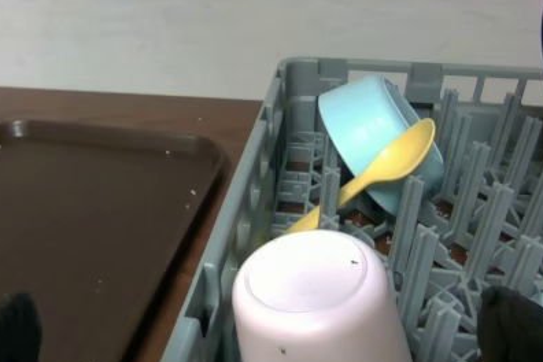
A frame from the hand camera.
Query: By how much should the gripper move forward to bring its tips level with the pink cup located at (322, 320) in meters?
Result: 0.037 metres
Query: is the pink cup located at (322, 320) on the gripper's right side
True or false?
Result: True
